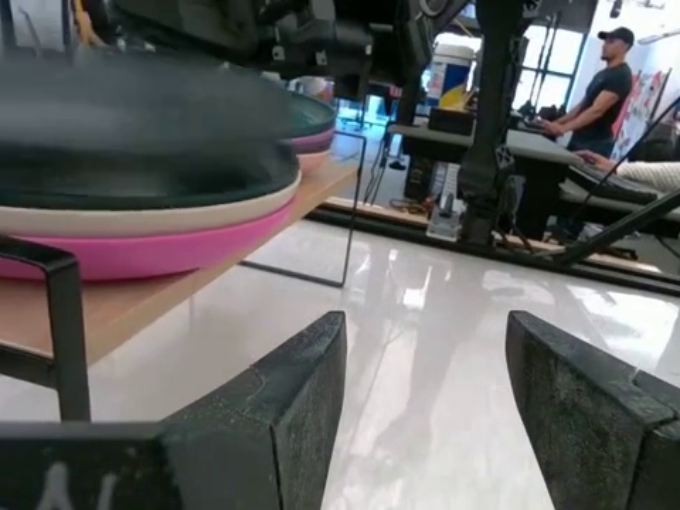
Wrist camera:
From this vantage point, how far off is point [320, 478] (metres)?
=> About 0.084 m
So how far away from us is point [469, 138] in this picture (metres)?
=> About 1.136 m
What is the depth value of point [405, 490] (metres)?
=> About 0.302 m
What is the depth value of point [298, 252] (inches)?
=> About 26.2 in
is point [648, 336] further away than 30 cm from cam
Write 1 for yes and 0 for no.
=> 1
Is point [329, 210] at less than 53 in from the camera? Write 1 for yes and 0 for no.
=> 1
